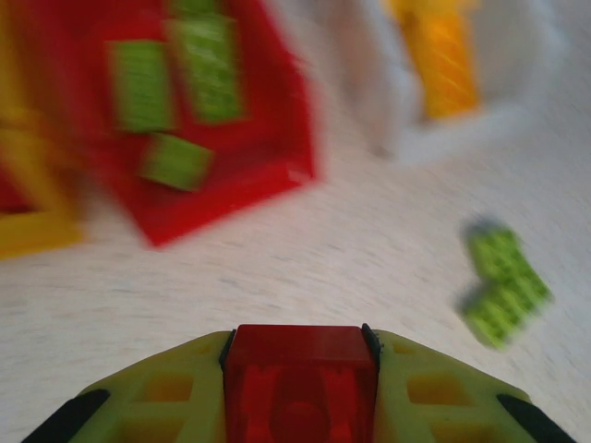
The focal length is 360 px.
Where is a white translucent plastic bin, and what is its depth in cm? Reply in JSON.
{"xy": [518, 45], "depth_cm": 24.6}
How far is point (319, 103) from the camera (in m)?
0.280
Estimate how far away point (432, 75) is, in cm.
24.2
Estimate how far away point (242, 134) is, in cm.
26.3
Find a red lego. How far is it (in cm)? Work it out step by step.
Position in the image: (300, 383)
Edge pixels: (224, 383), (376, 383)
Size in pixels = 376 - 224 = 152 px
Real size ≈ 2.8 cm
Distance from the camera = focal length × real size / size in pixels = 360 × 2.8 / 152 = 6.6 cm
